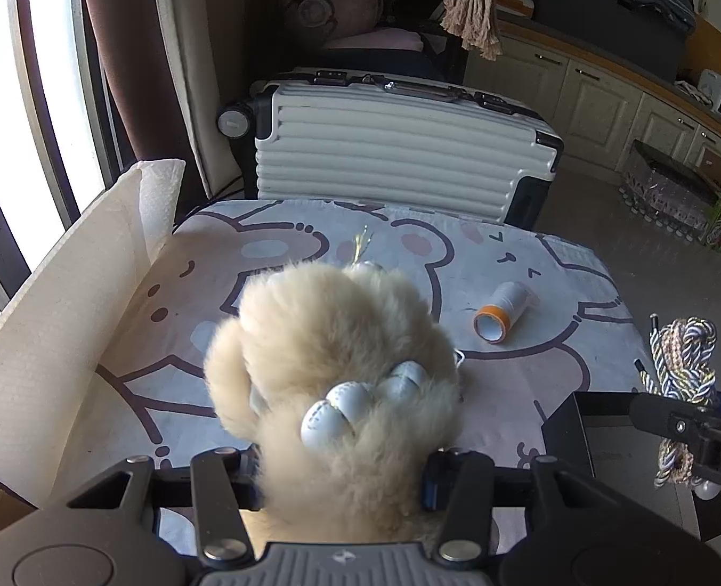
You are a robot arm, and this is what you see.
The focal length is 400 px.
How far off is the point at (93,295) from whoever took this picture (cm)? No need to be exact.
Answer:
I'd say 37 centimetres.
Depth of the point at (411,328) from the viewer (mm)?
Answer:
It's roughly 126 millimetres from the lens.
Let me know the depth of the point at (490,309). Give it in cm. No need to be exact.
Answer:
44 centimetres, roughly.
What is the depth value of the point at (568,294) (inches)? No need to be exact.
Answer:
21 inches.
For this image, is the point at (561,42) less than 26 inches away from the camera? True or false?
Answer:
false
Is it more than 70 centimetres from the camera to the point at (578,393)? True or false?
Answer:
false
